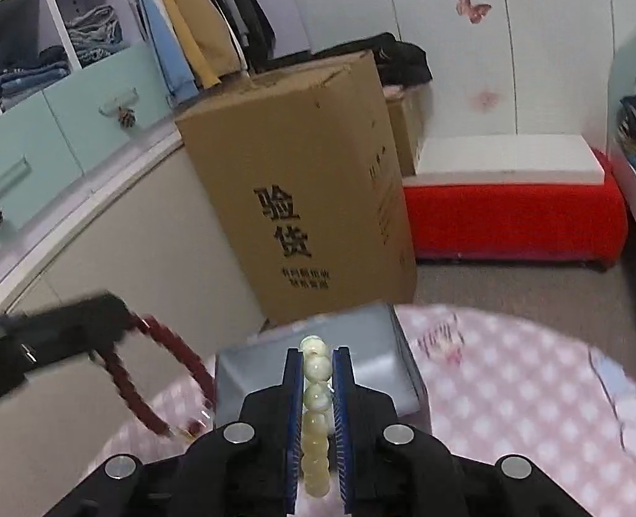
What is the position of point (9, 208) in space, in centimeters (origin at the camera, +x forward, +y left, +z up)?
(61.1, 64.8, 10.8)

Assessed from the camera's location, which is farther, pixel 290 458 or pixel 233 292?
pixel 233 292

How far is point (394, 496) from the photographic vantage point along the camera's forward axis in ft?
0.22

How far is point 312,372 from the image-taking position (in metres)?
0.12

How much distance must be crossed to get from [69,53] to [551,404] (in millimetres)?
1099

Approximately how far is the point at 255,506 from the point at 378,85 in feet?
3.35

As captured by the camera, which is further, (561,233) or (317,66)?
(561,233)

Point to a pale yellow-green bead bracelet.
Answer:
(317, 425)

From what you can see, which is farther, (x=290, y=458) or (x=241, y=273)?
(x=241, y=273)

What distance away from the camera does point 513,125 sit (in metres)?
1.25

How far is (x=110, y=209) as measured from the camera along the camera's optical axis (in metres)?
0.76

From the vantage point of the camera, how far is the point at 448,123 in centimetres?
134.7

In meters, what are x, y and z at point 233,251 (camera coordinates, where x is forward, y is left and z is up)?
(1.145, 0.254, 0.022)

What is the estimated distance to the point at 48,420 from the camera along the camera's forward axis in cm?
58.9

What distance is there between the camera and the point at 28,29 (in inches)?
26.21

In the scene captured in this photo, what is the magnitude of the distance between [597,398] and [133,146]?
1.07 m

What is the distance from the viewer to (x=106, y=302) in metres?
0.12

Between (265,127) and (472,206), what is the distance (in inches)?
27.70
